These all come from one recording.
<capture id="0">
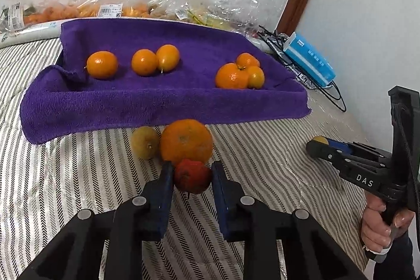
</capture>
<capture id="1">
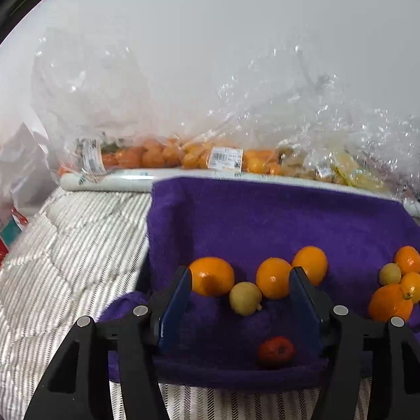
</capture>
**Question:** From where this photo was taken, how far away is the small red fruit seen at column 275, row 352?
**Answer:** 10.9 cm.

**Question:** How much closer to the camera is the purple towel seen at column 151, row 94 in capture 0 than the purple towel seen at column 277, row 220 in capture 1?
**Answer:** 9.2 cm.

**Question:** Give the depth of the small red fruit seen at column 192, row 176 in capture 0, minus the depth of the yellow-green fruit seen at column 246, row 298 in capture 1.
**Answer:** -3.5 cm.

